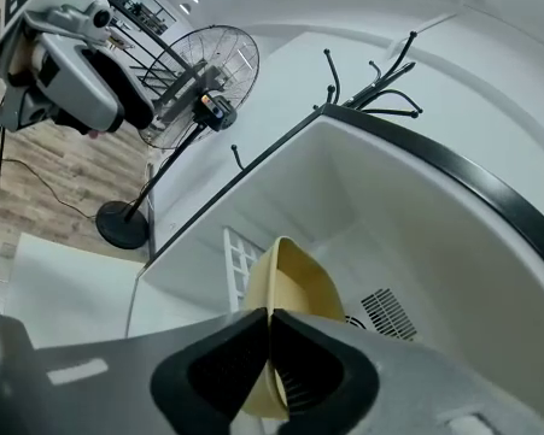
Need depth of pixel (193, 275) from the camera. Write numbers in words. -> thirty-one centimetres
Please report the distance between the lens and pixel (392, 151). Write numbers in words. -> twelve centimetres
Pixel (205, 182) or pixel (162, 317), farther from camera? -> pixel (205, 182)
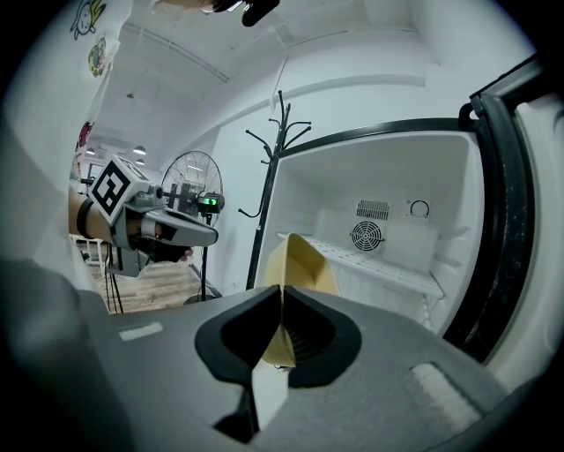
Need depth of pixel (226, 246) from the camera. Write numbers in words. -> one hundred twenty-four centimetres
Please report the distance between the lens and pixel (367, 259). Write numbers in words. -> twenty-seven centimetres
Pixel (181, 228) or pixel (304, 258), farther from camera? -> pixel (304, 258)
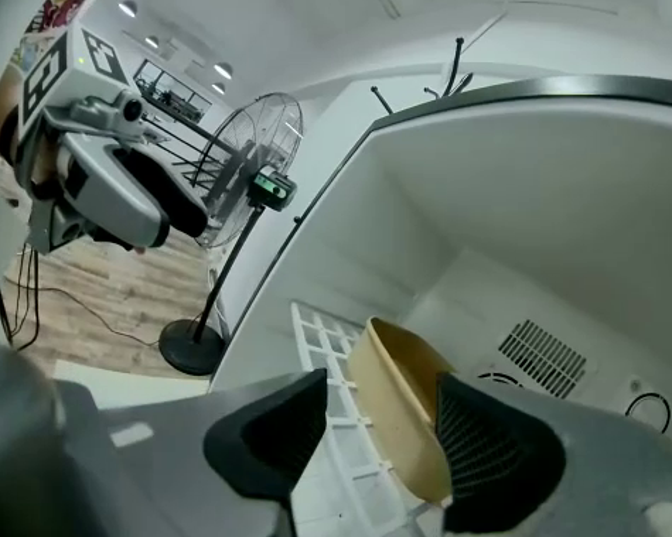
Need depth of pixel (245, 164) from the camera. Write numbers in words. -> two hundred sixty-seven centimetres
Please report the distance between the lens and pixel (430, 232). Write numbers in words. -> twenty-five centimetres
Pixel (535, 270) or pixel (493, 417), farther from camera? -> pixel (535, 270)
